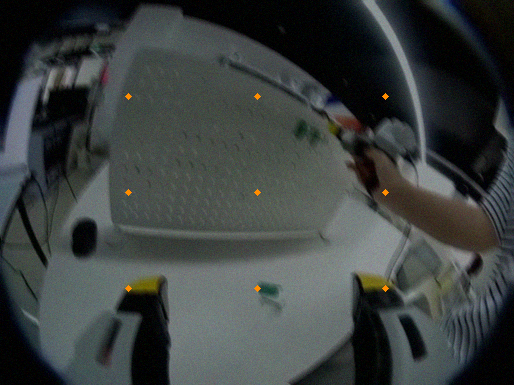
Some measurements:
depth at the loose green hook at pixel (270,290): 0.32 meters
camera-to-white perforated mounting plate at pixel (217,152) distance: 0.31 meters
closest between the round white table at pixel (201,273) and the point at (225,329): the point at (225,329)
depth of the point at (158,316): 0.06 meters
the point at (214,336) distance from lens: 0.19 meters
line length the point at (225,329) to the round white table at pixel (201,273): 0.13 meters
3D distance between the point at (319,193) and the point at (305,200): 0.05 meters
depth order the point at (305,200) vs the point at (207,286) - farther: the point at (305,200)
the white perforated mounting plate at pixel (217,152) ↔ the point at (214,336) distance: 0.33 meters
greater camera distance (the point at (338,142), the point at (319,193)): the point at (319,193)
